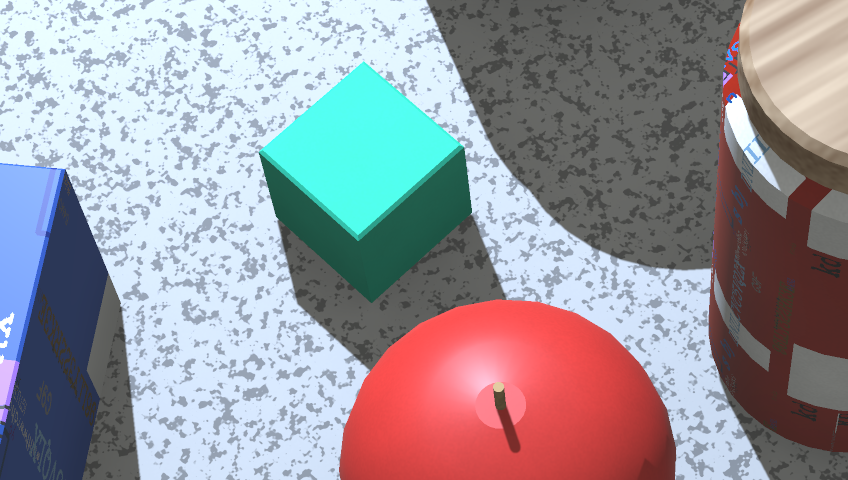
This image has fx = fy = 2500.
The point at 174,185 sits 688mm from the camera.
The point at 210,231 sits 681mm from the camera.
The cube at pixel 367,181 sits 641mm from the camera.
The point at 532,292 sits 665mm from the camera.
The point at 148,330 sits 668mm from the camera.
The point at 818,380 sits 596mm from the camera.
